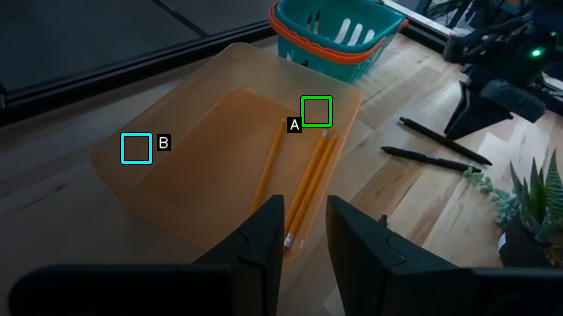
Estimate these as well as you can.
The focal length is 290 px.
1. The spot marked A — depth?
401 mm.
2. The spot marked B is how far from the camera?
Maybe 275 mm.
